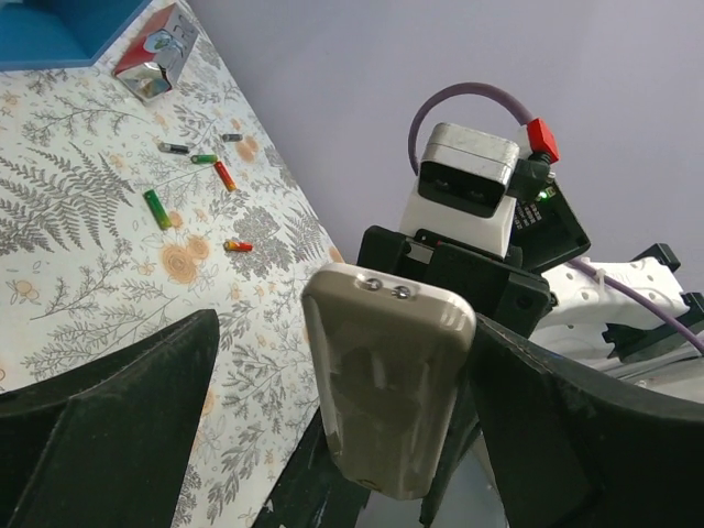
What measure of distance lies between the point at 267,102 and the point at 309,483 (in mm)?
642

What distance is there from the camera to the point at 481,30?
0.663m

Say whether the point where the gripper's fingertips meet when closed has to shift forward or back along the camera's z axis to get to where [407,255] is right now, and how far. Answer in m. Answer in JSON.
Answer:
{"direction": "forward", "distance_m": 0.089}

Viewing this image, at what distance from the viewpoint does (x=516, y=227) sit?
0.281 meters

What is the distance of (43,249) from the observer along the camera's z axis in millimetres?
333

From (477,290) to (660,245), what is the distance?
0.352 m

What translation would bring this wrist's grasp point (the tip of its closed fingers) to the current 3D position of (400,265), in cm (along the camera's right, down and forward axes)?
(3.4, -1.9, 9.2)

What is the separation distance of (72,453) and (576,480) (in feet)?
0.280

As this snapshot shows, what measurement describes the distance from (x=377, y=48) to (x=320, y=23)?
0.109m

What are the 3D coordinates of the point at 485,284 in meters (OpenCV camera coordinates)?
(0.074, 0.008, 0.224)

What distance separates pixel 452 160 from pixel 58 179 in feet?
1.132

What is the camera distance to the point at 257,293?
53.8 cm

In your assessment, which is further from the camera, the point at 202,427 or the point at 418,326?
the point at 202,427

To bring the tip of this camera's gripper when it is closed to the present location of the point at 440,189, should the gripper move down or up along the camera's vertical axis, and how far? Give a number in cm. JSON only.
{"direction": "up", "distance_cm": 5.9}

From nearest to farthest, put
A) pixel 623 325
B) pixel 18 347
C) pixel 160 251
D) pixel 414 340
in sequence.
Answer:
1. pixel 414 340
2. pixel 18 347
3. pixel 160 251
4. pixel 623 325

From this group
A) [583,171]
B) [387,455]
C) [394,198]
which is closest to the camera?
[387,455]

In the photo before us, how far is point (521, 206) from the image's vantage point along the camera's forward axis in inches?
10.87

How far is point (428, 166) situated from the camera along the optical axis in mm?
211

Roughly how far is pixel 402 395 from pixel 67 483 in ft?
0.288

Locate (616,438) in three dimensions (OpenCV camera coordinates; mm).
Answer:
(41, 25, 63)

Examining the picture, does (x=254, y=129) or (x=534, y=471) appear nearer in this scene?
(x=534, y=471)

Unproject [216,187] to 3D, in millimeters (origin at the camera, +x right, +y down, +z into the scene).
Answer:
(-166, -105, 563)

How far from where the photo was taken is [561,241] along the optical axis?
0.901 feet

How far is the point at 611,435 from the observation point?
65 mm

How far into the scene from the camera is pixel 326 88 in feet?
2.492

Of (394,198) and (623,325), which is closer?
(623,325)

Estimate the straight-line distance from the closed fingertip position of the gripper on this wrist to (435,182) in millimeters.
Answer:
107
